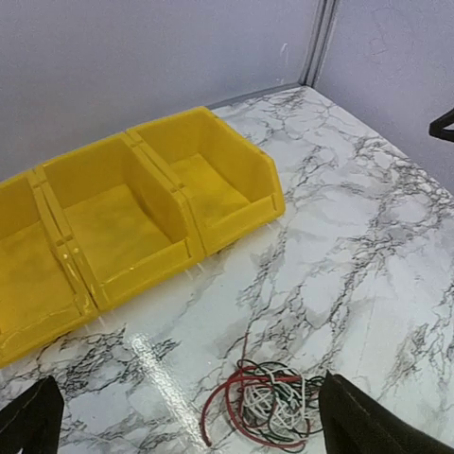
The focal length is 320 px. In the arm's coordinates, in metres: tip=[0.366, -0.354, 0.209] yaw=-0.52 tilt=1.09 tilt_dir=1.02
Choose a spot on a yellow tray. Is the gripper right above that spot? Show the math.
Yellow tray: at (123, 219)
Where the gripper would land: (179, 428)
Offset right in the image: about -0.072 m
Offset up in the image: about 0.236 m
Image right, in the arm's axes = (cos(yaw), sin(yaw)) = (cos(-0.52), sin(-0.52)) = (0.868, -0.497)
Image up, in the arm's axes = (-sin(yaw), cos(yaw)) = (0.497, 0.868)
Move = offset right * image right + offset up * image up = -0.072 * (0.868, -0.497) + 0.236 * (0.497, 0.868) = (0.055, 0.241) m
Goal = tip + move = (0.366, -0.354) + (0.055, 0.241) = (0.421, -0.113) m
Length of the move = sqrt(0.055^2 + 0.241^2) = 0.247 m
Lined up (within 0.02 m)? 0.247 >= 0.02, so no
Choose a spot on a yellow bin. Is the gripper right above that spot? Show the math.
Yellow bin: at (226, 179)
Where the gripper would land: (179, 428)
Offset right in the image: about 0.061 m
Offset up in the image: about 0.309 m
Image right, in the arm's axes = (cos(yaw), sin(yaw)) = (cos(-0.52), sin(-0.52)) = (0.868, -0.497)
Image up, in the arm's axes = (-sin(yaw), cos(yaw)) = (0.497, 0.868)
Move = offset right * image right + offset up * image up = 0.061 * (0.868, -0.497) + 0.309 * (0.497, 0.868) = (0.207, 0.238) m
Goal = tip + move = (0.366, -0.354) + (0.207, 0.238) = (0.573, -0.116) m
Length of the move = sqrt(0.207^2 + 0.238^2) = 0.315 m
Lined up (within 0.02 m)? 0.315 >= 0.02, so no
